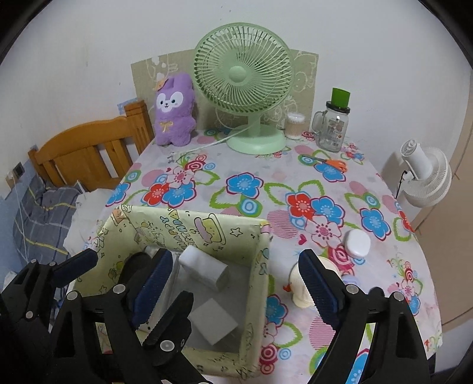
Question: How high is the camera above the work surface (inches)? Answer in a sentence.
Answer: The camera is at 9.7 in.

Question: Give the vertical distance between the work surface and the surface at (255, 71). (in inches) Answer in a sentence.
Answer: It's 8.5 in up.

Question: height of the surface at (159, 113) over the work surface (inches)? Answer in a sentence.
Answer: It's 4.2 in up.

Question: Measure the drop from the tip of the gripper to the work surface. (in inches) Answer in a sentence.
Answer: I'd estimate 5.0 in.

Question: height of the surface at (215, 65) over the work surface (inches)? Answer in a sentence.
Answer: It's 9.1 in up.

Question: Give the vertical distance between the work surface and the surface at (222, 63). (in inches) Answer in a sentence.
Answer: Its height is 9.2 in.

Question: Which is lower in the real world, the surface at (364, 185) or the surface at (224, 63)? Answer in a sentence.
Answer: The surface at (364, 185) is lower.

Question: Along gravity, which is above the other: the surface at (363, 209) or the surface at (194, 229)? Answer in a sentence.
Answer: The surface at (194, 229) is higher.

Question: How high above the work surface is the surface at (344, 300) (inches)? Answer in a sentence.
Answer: Its height is 6.6 in.

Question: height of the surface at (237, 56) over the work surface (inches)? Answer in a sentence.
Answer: Its height is 9.8 in.

